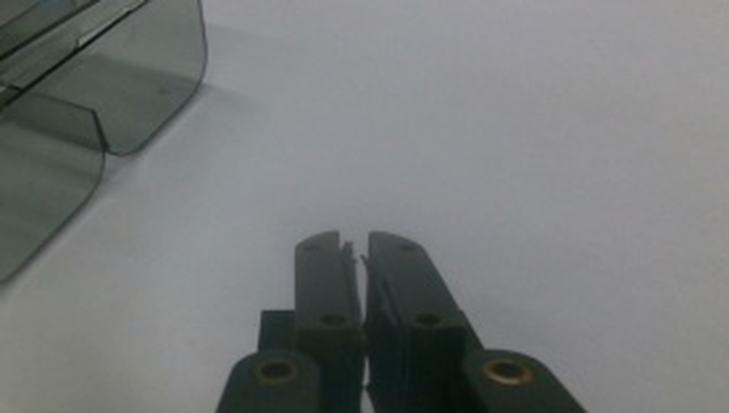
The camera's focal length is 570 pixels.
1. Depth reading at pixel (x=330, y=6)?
Roughly 262 mm from the viewpoint.
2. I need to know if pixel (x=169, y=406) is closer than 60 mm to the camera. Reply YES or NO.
NO
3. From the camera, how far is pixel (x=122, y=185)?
175 mm, roughly.
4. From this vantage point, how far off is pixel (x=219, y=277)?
About 151 mm from the camera.
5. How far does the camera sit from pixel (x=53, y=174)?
About 160 mm from the camera.
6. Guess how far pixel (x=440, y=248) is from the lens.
It's roughly 164 mm from the lens.
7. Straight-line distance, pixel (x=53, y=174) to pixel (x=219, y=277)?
Looks like 60 mm.
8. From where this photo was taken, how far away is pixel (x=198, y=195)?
I'd say 173 mm.
